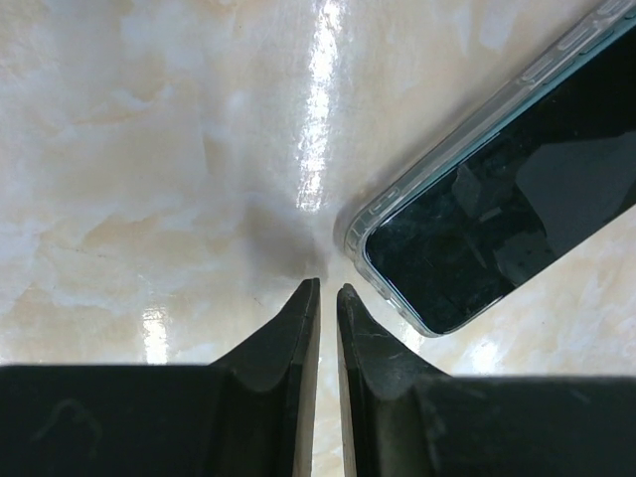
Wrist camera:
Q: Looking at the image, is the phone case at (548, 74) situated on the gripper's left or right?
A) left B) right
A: B
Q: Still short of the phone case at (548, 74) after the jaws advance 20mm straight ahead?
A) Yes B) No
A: A
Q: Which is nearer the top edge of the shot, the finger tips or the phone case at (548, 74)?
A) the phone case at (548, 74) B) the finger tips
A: A
